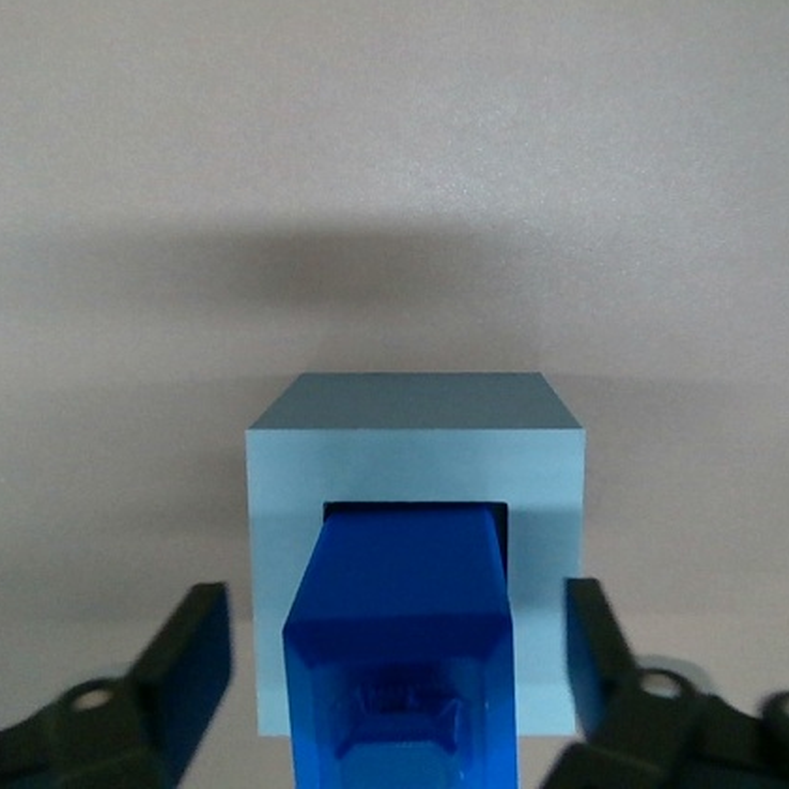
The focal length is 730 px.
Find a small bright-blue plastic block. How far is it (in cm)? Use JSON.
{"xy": [401, 639], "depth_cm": 14.3}
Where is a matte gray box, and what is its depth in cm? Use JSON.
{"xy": [412, 449], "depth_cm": 19.3}
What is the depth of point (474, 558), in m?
0.17
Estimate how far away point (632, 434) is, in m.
0.28
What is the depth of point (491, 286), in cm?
26.7
